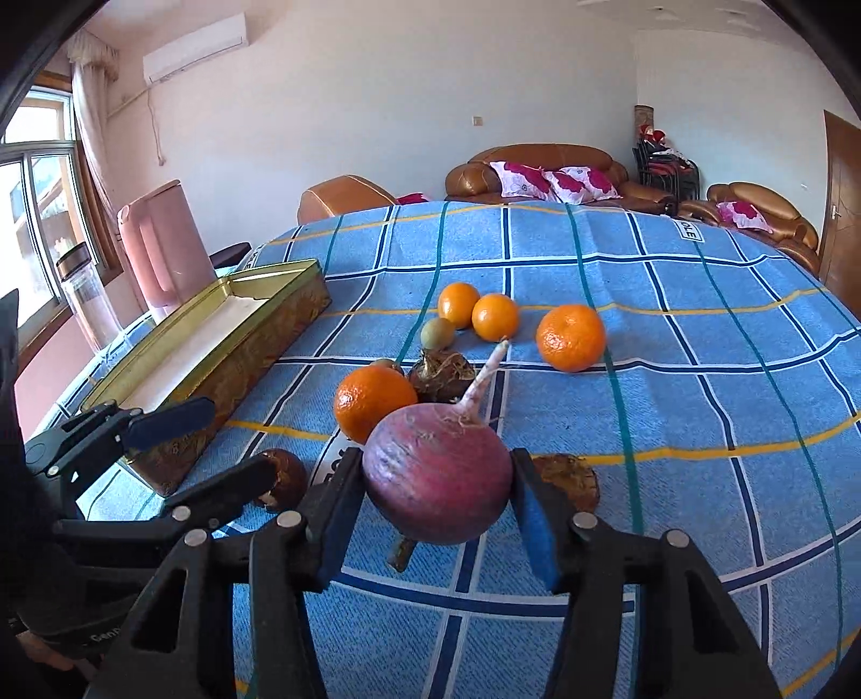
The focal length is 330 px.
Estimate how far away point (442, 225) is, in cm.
37.2
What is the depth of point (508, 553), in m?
0.129
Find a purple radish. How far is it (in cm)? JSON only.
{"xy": [437, 476], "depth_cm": 8.9}
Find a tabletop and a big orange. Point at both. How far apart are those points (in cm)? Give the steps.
Tabletop: at (699, 377), depth ≈ 18.5 cm
Big orange: at (373, 404), depth ≈ 16.7 cm
Difference across the image ≈ 22.6 cm
Depth difference = 18.5 − 16.7 = 1.8 cm
Total distance = √(difference across the image² + depth difference²) = √(22.6² + 1.8²) = 22.7 cm
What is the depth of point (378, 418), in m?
0.168
